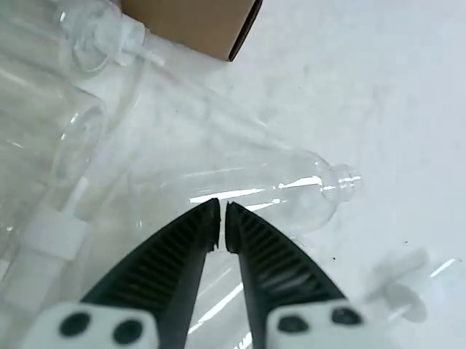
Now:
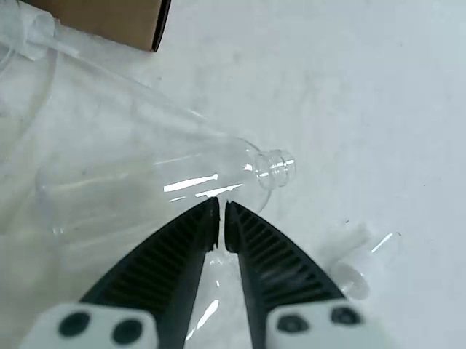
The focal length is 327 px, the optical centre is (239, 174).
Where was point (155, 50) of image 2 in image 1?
[231, 60]
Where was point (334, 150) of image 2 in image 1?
[397, 168]
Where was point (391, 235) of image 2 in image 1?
[453, 260]
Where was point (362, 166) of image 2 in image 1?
[426, 187]
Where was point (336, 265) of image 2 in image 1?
[393, 285]
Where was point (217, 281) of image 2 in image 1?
hidden
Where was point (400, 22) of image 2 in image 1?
out of view
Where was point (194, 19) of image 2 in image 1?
[267, 31]
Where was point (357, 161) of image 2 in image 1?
[420, 180]
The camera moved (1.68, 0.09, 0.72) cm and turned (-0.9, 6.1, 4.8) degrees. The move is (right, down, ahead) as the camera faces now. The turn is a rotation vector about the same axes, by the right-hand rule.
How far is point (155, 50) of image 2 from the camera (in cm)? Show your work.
Match in image 1: (231, 60)
Lens distortion: small
Corrected for the turn = (231, 60) rotated by (0.9, -6.1, -4.8) degrees = (186, 56)
Parallax in x = 186 - 155 = 31 px
Pixels from centre = 186 - 239 = -53 px
Depth = (focal length × move right - pixels from centre × move ahead) / parallax = (327 × 1.68 - (-53) × 0.72) / 31 = (549.36 - (-38.16)) / 31 = 587.52 / 31 = 19.0 cm
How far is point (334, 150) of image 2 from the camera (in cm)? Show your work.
Match in image 1: (397, 168)
Lens distortion: small
Corrected for the turn = (397, 168) rotated by (0.9, -6.1, -4.8) degrees = (355, 152)
Parallax in x = 355 - 334 = 21 px
Pixels from centre = 355 - 239 = 116 px
Depth = (focal length × move right - pixels from centre × move ahead) / parallax = (327 × 1.68 - 116 × 0.72) / 21 = (549.36 - 83.52) / 21 = 465.84 / 21 = 22.2 cm
